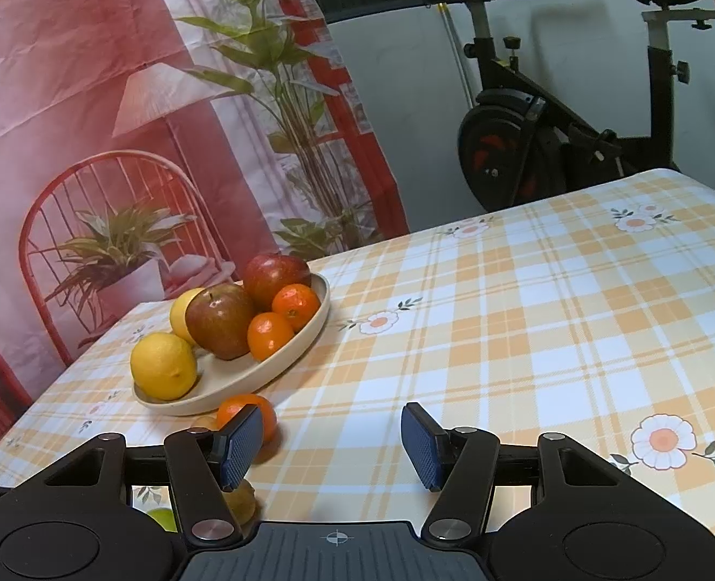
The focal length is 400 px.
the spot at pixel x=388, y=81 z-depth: 1.4 meters.
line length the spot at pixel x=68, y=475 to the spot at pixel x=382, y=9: 1.7 meters.
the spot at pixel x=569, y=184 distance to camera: 1.1 meters.
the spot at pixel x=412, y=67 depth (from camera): 1.4 meters.
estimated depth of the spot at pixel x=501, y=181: 1.3 meters.
